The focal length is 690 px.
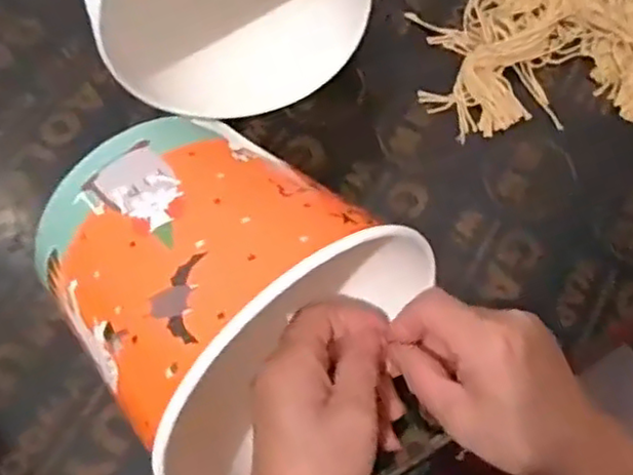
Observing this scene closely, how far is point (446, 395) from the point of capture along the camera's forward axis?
1.128ft

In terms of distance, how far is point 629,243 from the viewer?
1.391 ft

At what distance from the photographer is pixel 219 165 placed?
0.33m

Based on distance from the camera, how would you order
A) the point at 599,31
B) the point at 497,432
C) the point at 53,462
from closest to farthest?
1. the point at 497,432
2. the point at 53,462
3. the point at 599,31

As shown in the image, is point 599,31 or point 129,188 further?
point 599,31

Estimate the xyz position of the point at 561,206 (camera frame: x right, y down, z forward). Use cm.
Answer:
(16.5, -2.1, 44.1)

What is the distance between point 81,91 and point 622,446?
0.44m

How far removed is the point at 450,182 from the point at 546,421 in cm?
19.4

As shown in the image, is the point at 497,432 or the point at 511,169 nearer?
the point at 497,432

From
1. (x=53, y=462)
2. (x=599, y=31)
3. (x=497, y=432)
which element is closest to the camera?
(x=497, y=432)

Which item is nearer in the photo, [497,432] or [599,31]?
[497,432]

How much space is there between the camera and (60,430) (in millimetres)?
433

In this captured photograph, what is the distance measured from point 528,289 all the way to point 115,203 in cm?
24.4

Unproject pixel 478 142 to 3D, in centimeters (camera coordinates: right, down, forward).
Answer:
(11.6, -6.7, 47.4)

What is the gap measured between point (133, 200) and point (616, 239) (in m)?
0.29

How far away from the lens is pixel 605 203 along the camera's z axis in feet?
1.44

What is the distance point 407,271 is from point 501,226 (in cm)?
10.9

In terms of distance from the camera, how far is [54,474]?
0.42 m

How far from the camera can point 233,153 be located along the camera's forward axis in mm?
345

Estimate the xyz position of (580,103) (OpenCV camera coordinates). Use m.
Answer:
(0.190, -0.097, 0.470)

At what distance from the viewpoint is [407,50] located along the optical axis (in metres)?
0.52

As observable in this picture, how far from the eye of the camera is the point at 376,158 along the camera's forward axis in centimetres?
48.3

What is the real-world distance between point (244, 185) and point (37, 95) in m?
0.29
